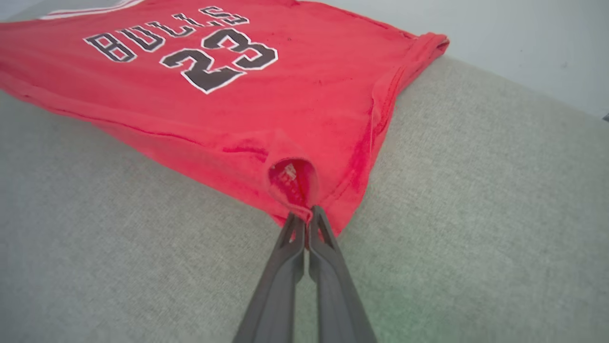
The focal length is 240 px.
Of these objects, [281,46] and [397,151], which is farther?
[281,46]

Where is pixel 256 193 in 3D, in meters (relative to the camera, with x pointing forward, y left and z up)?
(0.128, 0.026, -0.013)

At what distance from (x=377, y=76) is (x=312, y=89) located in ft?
0.200

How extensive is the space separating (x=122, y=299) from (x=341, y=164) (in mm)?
161

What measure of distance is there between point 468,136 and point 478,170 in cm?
3.3

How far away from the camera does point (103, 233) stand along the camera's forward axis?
0.159m

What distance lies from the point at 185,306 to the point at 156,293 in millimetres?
21

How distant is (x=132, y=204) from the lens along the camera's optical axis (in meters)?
0.165

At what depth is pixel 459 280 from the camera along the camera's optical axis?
0.136m

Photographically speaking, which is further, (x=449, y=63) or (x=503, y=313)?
(x=449, y=63)

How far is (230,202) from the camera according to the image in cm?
16.2

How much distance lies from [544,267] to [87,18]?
1.625 ft

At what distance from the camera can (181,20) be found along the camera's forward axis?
26.4 cm

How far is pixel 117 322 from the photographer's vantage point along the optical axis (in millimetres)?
136

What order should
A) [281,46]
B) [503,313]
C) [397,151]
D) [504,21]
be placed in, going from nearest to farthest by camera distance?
1. [503,313]
2. [397,151]
3. [281,46]
4. [504,21]

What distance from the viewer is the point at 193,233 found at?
0.154 meters

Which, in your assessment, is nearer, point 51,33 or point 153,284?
point 153,284

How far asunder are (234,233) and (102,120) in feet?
0.387

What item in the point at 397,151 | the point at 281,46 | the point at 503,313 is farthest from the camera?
the point at 281,46

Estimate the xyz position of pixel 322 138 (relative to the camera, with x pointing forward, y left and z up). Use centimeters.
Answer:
(17.0, -1.4, 2.3)

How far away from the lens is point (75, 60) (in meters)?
0.206

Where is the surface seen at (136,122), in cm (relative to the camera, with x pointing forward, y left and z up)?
(15.1, 10.8, 3.1)

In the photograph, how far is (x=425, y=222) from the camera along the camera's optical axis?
0.152 m
